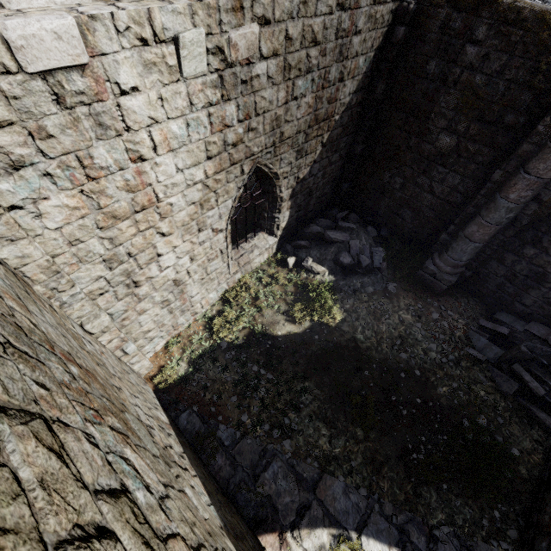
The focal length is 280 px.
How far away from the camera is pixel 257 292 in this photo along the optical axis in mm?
8727

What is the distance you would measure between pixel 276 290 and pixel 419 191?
17.6 ft

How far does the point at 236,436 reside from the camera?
661 cm

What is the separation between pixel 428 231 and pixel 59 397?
386 inches

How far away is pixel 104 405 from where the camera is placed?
240 cm

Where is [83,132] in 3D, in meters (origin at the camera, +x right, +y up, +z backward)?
(-2.28, 1.71, -3.29)

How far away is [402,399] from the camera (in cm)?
729

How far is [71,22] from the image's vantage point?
2.63 meters

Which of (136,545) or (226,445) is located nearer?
(136,545)

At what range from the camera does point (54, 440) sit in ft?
4.02

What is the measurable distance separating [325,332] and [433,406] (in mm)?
3342

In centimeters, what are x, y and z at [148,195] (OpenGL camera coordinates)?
(-203, 129, -440)

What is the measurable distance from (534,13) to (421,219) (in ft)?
15.9

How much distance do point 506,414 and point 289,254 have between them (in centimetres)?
746

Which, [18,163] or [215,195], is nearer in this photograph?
[18,163]

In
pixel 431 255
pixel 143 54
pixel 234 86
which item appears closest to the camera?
pixel 143 54

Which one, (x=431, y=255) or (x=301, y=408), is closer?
(x=301, y=408)

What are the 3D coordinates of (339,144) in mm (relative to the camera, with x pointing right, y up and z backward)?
(1908, 3906, -8195)

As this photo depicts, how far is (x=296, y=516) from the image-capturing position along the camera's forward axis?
5832mm

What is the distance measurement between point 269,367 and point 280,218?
436 cm

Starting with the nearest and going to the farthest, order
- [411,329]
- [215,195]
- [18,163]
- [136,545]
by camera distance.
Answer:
[136,545] < [18,163] < [215,195] < [411,329]

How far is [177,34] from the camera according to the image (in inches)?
133

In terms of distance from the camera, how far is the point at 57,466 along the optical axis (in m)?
1.10
